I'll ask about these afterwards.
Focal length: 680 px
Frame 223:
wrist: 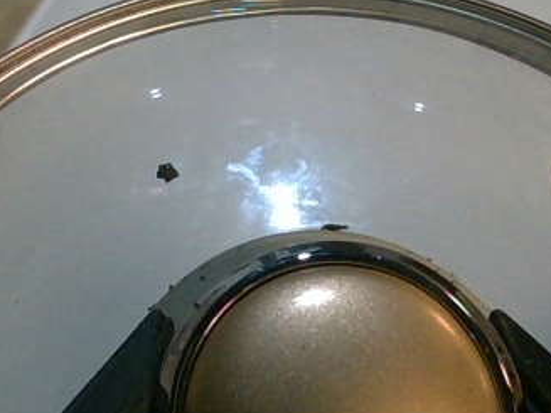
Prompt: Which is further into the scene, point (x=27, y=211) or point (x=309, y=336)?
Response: Point (x=27, y=211), I'd say.

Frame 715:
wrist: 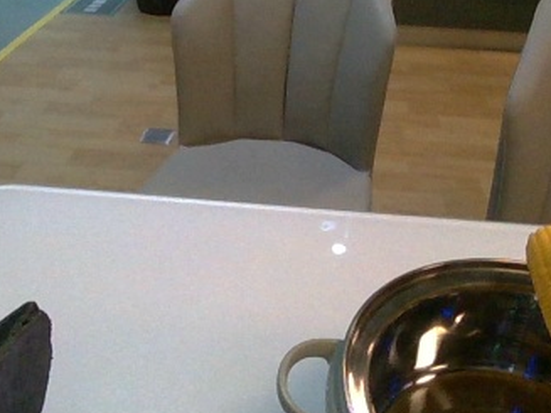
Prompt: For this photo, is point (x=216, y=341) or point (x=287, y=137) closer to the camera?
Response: Closer: point (x=216, y=341)

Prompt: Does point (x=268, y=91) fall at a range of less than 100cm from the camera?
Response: No.

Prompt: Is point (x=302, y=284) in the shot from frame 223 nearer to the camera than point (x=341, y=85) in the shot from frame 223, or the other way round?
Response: Point (x=302, y=284) in the shot from frame 223 is nearer the lens.

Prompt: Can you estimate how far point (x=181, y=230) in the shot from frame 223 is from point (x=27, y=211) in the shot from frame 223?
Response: They're about 3.8cm apart.

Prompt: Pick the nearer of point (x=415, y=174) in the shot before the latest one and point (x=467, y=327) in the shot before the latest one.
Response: point (x=467, y=327) in the shot before the latest one

